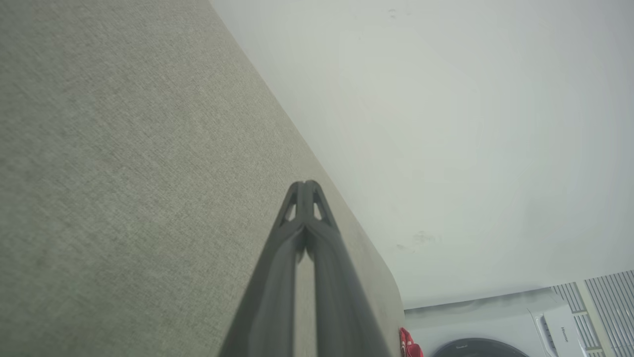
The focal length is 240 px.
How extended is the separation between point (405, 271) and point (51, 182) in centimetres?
113.1

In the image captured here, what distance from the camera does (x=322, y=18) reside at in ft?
1.695

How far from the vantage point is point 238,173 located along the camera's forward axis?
255 millimetres

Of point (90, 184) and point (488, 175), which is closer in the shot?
point (90, 184)

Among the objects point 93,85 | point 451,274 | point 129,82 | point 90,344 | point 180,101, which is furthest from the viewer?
point 451,274

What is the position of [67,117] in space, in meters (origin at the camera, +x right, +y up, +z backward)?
(-0.150, 0.032, -0.140)

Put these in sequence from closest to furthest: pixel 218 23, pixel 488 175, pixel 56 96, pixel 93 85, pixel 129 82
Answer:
pixel 56 96
pixel 93 85
pixel 129 82
pixel 218 23
pixel 488 175

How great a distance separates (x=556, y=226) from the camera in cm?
83.1

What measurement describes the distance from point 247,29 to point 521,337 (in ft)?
4.903

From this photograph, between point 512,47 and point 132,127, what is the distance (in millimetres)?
713

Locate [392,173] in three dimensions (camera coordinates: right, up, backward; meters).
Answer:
(0.234, -0.009, -0.739)

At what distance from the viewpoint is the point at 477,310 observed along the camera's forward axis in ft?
3.617

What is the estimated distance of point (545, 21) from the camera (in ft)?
1.596

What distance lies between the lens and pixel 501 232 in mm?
861

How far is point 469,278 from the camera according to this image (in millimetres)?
1031

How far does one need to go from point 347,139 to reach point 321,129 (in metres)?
0.080

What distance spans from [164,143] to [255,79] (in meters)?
0.234

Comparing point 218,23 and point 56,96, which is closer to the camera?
point 56,96

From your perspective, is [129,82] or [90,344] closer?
[90,344]

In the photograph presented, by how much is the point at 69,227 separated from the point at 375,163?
2.213ft

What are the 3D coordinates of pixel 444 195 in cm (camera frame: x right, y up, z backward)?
(41.7, -8.0, -77.8)

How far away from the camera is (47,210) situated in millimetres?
120

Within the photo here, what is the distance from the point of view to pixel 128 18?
205 millimetres
